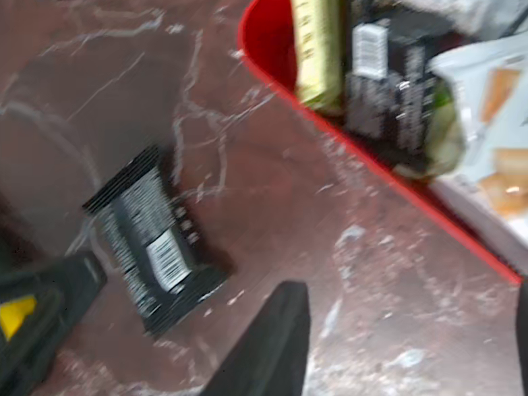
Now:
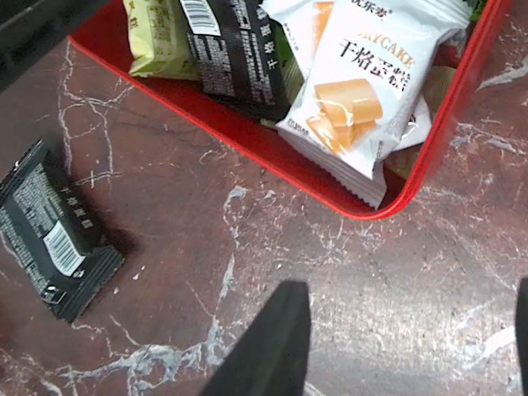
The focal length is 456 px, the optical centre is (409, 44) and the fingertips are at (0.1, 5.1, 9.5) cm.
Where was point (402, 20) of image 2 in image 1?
out of view
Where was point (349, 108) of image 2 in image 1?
[524, 176]
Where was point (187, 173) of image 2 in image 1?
[302, 204]
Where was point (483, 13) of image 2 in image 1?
out of view
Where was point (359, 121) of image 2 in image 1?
out of view
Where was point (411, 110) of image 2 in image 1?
out of view
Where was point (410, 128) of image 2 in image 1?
out of view
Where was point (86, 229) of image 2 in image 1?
[192, 243]
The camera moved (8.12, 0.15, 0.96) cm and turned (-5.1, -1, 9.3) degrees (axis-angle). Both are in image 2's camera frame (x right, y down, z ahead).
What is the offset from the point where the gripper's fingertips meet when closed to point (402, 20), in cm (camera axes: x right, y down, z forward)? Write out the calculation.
Same point in image 1: out of view, so can't triangulate
Estimated depth ≈ 17.6 cm
Right of the camera = (x - centre x) · depth / focal length = (402 - 409) · 17.6 / 456 = -0.3 cm
Down from the camera = (y - centre y) · depth / focal length = (20 - 44) · 17.6 / 456 = -0.9 cm
From the fingertips = (right, down, depth) - fingertips = (-0.3, -0.9, 17.6) - (0.1, 5.1, 9.5) = (-0.4, -6.0, 8.1) cm
Between the fingers? no
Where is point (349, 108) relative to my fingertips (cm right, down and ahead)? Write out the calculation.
Same point in image 1: (524, 176)
Lens distortion: small
Corrected for the turn = (524, 176) rotated by (5.1, 1, -9.3) degrees = (546, 113)
Parallax in x = 546 - 349 = 197 px
Pixels from centre = 546 - 409 = 137 px
Depth = (focal length · move right - pixels from centre · move ahead) / parallax = (456 · 8.12 - 137 · 0.96) / 197 = (3702.72 - 131.52) / 197 = 3571.2 / 197 = 18.1 cm
Right of the camera = (x - centre x) · depth / focal length = (349 - 409) · 18.1 / 456 = -2.4 cm
Down from the camera = (y - centre y) · depth / focal length = (108 - 44) · 18.1 / 456 = 2.5 cm
From the fingertips = (right, down, depth) - fingertips = (-2.4, 2.5, 18.1) - (0.1, 5.1, 9.5) = (-2.5, -2.6, 8.6) cm
Between the fingers? no
